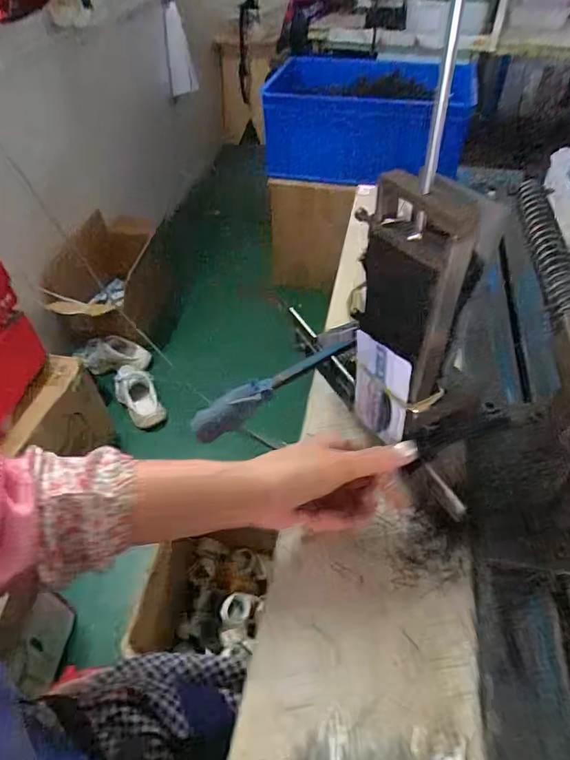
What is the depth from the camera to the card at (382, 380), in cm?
34.5
